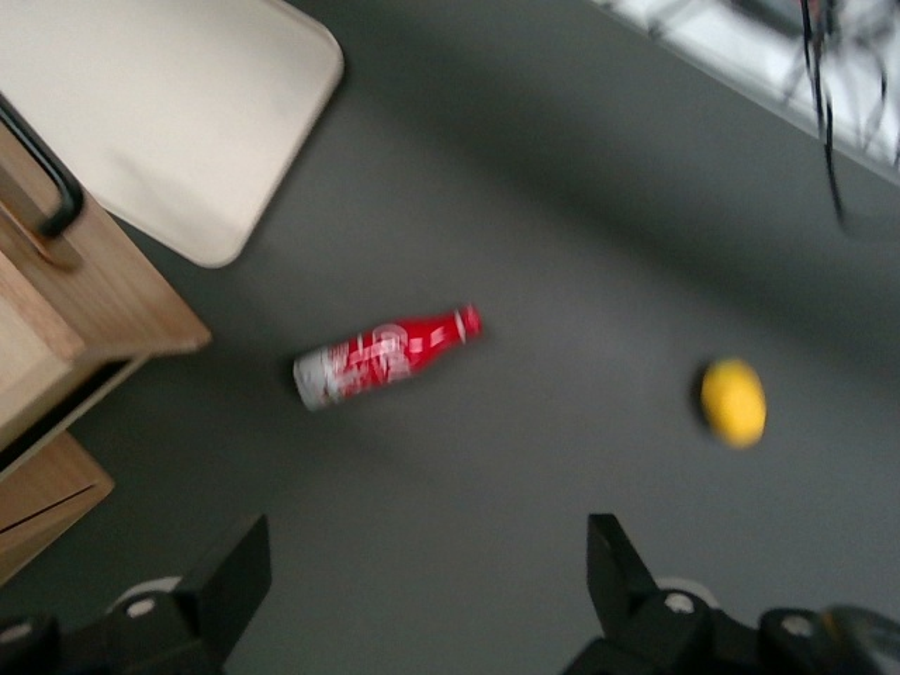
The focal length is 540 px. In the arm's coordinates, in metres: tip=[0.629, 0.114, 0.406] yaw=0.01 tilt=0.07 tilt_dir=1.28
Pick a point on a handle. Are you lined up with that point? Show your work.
Handle: pixel (51, 228)
Spot straight below the gripper: (441, 364)
Gap right in the image ≈ -0.211 m
Gap up in the image ≈ 0.108 m
Image right, in the arm's axes = (cos(yaw), sin(yaw)) = (cos(0.01), sin(0.01)) = (1.000, 0.010)
Image up, in the arm's axes = (-sin(yaw), cos(yaw)) = (-0.010, 1.000)
Move = gap right × image right + gap up × image up = -0.211 × (1.000, 0.010) + 0.108 × (-0.010, 1.000) = (-0.212, 0.106) m
Goal = tip + move = (0.629, 0.114) + (-0.212, 0.106) = (0.417, 0.220) m
Distance to move = √((-0.212)² + 0.106²) = 0.237 m
Lined up (within 0.02 m)? 0.237 ≥ 0.02, so no
